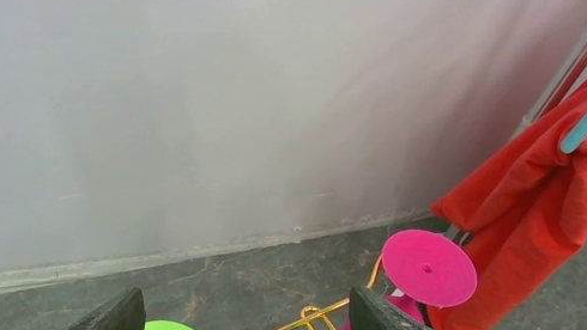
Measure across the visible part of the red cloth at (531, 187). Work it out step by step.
Physical span: about 12.6 cm
Endpoints: (499, 152), (583, 244)
Apparent span = sqrt((583 - 499)^2 + (244 - 152)^2) = 125 px
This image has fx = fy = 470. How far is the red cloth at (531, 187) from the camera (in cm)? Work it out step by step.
Distance = focal length * physical span / apparent span = 470 * 12.6 / 125 = 47.4 cm
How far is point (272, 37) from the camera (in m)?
0.450
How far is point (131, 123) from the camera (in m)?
0.478
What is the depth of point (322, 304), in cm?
64.7
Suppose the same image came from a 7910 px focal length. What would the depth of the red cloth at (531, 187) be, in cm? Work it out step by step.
Distance = focal length * physical span / apparent span = 7910 * 12.6 / 125 = 797.3 cm
